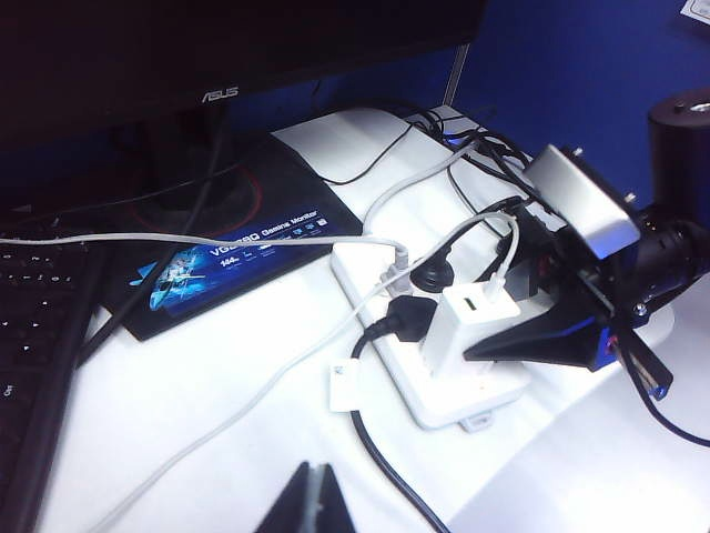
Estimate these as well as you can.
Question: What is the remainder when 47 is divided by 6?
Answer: The remainder when 47 is divided by 6 is 5.

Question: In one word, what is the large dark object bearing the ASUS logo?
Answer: Monitor

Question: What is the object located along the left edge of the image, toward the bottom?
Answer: The object along the lower left edge is a black keyboard.

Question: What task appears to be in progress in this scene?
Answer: Manipulating a plugged-in power adapter

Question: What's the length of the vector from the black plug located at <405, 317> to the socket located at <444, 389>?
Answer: 6.0cm.

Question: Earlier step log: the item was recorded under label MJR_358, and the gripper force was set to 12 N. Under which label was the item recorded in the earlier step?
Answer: The item was recorded under the label MJR_358.

